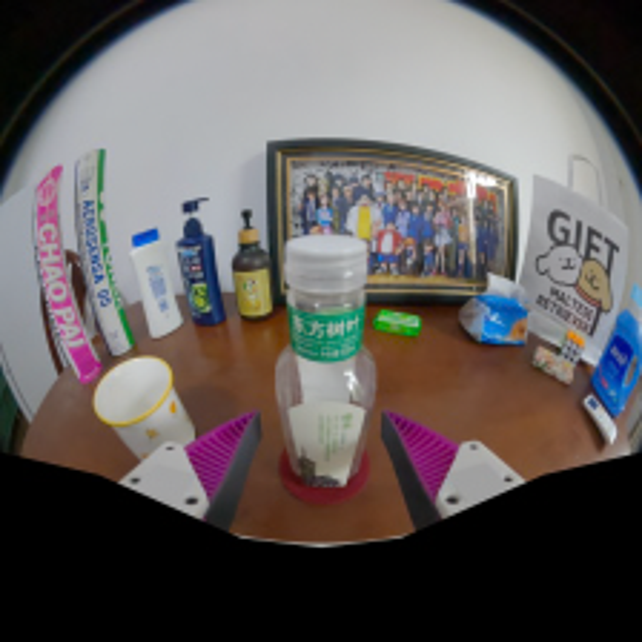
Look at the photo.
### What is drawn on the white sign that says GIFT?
It shows two cartoon dogs, one white and one tan.

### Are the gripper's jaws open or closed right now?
The gripper is open, with its two jaws spread apart.

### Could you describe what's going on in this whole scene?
A gripper with purple ridged fingers is positioned around a clear bottle on a brown wooden surface. Behind it are a framed group photo, pump bottles, tall tubes, a green packet and a blue tissue pack, with a pale cup off to the left. A plain white wall fills the background.

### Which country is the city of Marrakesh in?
Marrakesh is in Morocco.

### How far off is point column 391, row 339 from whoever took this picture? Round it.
Roughly 16 in.

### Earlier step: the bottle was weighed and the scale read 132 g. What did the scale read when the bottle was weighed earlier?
The scale read 132 g.

